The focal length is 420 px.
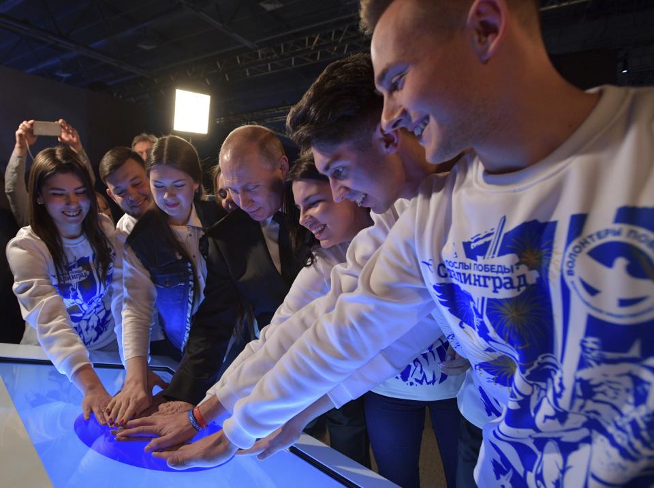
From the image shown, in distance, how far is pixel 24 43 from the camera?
22.3 feet

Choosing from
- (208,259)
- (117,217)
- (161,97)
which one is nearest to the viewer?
(208,259)

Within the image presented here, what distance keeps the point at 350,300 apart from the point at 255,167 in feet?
2.23

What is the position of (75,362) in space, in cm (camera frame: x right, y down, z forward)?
(-78, 37, 130)

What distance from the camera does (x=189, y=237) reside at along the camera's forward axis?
1624 millimetres

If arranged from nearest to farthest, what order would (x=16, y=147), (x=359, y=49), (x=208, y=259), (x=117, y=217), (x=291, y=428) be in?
(x=291, y=428) → (x=208, y=259) → (x=16, y=147) → (x=117, y=217) → (x=359, y=49)

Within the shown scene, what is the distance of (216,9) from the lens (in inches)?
209

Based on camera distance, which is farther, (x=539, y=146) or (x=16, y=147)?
(x=16, y=147)

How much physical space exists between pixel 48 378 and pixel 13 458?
729 millimetres

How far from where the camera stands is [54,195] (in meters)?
1.59

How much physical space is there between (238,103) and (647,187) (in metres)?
9.07

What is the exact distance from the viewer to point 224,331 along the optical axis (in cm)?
143

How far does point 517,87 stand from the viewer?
52 centimetres

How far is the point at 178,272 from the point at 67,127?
146 centimetres

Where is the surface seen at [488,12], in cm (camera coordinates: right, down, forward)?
(20, -29, 52)

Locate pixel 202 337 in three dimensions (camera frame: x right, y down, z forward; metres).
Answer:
(-0.42, 0.31, 1.40)

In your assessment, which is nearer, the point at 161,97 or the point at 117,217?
the point at 117,217

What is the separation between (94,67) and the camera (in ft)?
24.3

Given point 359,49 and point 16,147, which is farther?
point 359,49

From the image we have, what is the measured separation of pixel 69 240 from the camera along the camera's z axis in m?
1.62

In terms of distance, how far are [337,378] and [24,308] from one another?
1231mm

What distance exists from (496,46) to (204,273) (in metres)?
1.36

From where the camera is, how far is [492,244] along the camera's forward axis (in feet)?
1.84
